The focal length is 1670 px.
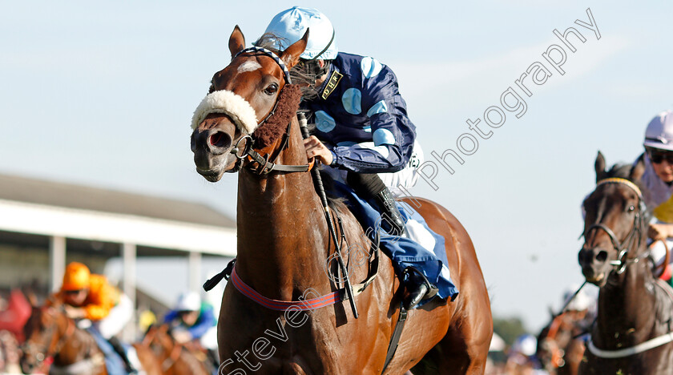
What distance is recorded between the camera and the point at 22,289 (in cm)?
5325

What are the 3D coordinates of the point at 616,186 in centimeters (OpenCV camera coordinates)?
(197, -1, 1180)

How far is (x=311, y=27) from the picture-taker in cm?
862

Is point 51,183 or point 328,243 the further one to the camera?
point 51,183

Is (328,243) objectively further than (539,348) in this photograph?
No

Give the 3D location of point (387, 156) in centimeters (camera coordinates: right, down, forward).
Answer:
(26, -16, 847)

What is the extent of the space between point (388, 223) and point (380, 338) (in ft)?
4.34

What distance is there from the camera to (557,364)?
24562 mm

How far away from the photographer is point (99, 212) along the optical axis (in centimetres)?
5806

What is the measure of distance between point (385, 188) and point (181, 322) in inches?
781

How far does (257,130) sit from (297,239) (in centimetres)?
87

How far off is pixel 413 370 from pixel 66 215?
4496 centimetres

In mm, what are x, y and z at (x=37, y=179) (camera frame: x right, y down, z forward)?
(-12921, -363, 72312)

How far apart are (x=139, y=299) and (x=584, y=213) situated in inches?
2357

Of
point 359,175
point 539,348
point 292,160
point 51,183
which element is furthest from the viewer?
point 51,183

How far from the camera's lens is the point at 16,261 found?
64562 mm

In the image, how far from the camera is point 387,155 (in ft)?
27.8

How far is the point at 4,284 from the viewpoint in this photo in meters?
63.7

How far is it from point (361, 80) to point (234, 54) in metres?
1.67

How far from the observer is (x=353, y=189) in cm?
939

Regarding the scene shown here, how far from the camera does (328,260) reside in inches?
312

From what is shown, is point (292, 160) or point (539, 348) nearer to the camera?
point (292, 160)

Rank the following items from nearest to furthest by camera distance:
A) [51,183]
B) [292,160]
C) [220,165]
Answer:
[220,165] < [292,160] < [51,183]
